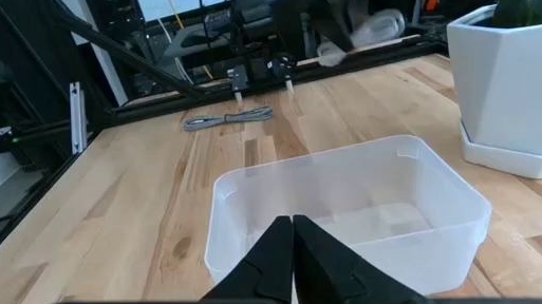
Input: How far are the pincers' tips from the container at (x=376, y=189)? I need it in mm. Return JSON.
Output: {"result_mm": 260}
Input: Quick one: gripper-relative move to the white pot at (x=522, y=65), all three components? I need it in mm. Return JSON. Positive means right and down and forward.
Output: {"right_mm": 205, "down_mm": -38, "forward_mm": 200}
